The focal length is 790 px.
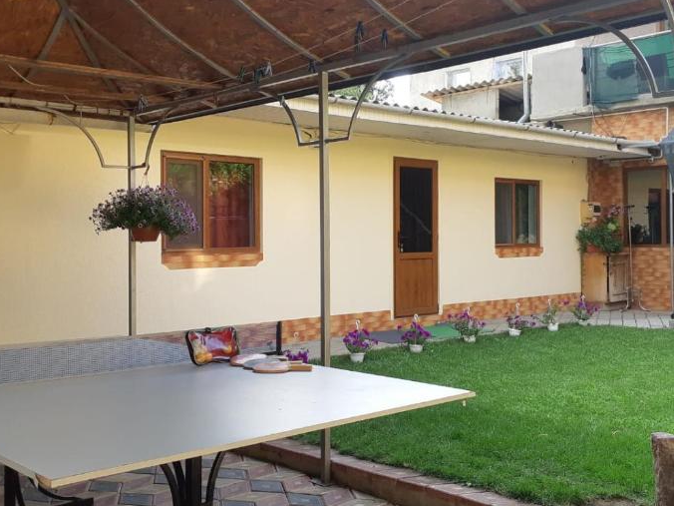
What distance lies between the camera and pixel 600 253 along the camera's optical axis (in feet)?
44.9

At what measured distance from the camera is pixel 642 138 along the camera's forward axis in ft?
43.0

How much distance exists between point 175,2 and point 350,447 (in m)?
2.83

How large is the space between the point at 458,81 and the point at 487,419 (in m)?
17.8

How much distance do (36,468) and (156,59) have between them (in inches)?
141

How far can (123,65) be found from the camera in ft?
18.7

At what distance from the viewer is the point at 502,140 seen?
36.1 feet

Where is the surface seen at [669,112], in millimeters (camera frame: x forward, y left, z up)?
(12700, -5545, 2346)

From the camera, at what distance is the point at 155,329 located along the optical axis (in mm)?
8708

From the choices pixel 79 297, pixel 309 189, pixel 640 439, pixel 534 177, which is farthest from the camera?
pixel 534 177

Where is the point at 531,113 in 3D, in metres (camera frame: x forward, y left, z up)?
(14.58, -3.68, 2.64)

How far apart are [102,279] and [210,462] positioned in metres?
3.74

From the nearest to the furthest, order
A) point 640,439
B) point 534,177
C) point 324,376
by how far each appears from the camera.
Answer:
point 324,376
point 640,439
point 534,177

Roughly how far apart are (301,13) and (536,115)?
10978mm

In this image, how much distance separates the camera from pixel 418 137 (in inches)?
415

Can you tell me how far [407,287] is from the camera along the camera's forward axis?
11.1m

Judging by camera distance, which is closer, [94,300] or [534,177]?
[94,300]

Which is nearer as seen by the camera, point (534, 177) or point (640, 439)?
point (640, 439)

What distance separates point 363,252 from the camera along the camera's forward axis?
1052cm

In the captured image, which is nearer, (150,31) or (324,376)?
(324,376)

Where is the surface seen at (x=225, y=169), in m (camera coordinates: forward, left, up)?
(9.25, 1.28, 0.97)

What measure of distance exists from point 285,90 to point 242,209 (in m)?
3.98

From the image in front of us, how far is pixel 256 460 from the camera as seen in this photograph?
5175 mm
